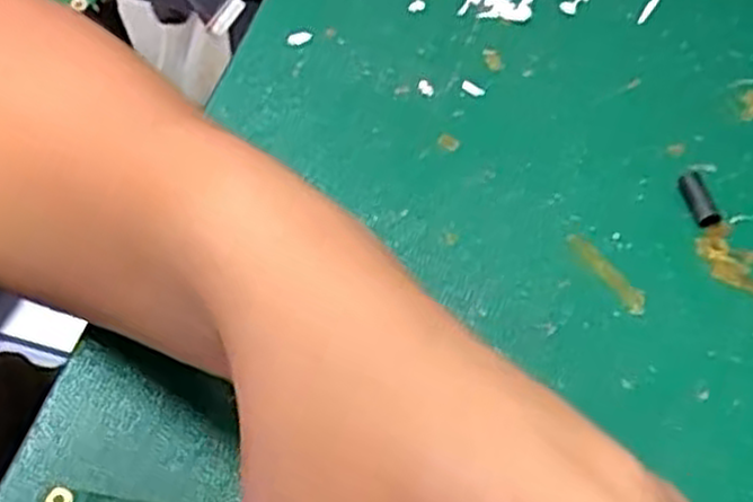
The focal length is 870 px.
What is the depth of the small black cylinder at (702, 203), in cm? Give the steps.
Opposite edges: (684, 173), (712, 227)
True size ≈ 2.4 cm
Apparent size = sqrt((712 - 684)^2 + (227 - 173)^2) = 61 px
Distance = focal length * true size / apparent size = 870 * 2.4 / 61 = 34.2 cm
